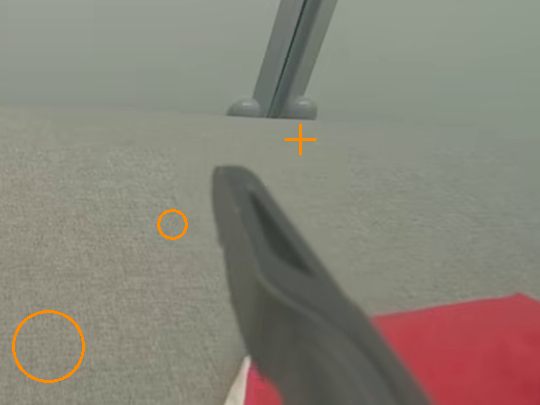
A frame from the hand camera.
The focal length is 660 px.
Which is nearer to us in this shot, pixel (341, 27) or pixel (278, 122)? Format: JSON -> {"result": "pixel (278, 122)"}
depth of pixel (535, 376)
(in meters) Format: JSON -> {"result_m": 0.273}
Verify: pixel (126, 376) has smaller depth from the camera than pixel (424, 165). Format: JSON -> {"result": true}
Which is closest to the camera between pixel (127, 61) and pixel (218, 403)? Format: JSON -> {"result": "pixel (218, 403)"}
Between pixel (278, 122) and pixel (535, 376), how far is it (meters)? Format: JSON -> {"result_m": 0.247}
